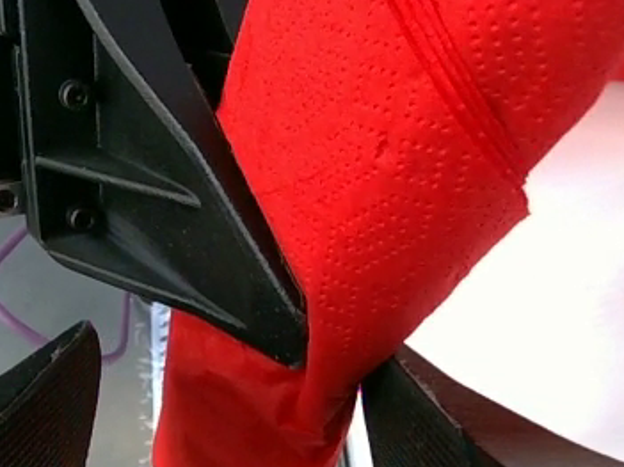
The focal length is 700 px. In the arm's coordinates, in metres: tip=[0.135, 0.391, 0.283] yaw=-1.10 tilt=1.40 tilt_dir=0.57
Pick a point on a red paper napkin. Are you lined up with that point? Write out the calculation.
Red paper napkin: pixel (431, 36)
Where the gripper would land if lowered straight down: (224, 342)
Gap right in the image ≈ 0.061 m
Gap up in the image ≈ 0.010 m
Image right, in the arm's axes = (cos(yaw), sin(yaw)) = (cos(-1.10), sin(-1.10)) = (0.454, -0.891)
Image up, in the arm's axes = (-sin(yaw), cos(yaw)) = (0.891, 0.454)
Move = gap right × image right + gap up × image up = 0.061 × (0.454, -0.891) + 0.010 × (0.891, 0.454) = (0.037, -0.050) m
Target = tip + move = (0.135, 0.391) + (0.037, -0.050) = (0.172, 0.341) m
Distance to move = √(0.037² + (-0.050)²) = 0.062 m
Lined up (within 0.02 m)? 0.062 ≥ 0.02, so no
